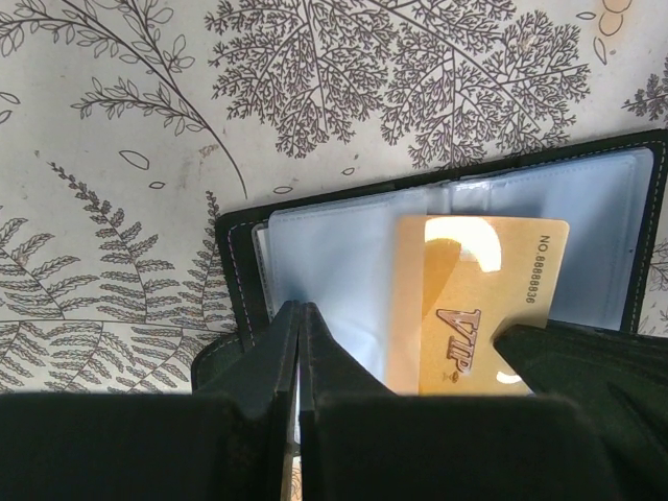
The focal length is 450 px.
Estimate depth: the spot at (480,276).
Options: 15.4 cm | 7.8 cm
15.4 cm
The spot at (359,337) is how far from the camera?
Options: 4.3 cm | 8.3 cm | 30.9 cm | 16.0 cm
16.0 cm
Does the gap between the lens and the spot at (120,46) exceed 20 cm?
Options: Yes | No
No
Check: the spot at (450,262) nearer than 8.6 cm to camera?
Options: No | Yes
No
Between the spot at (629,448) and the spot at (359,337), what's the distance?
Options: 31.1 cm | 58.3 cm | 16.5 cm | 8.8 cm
8.8 cm
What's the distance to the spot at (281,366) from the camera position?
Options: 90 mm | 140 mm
90 mm
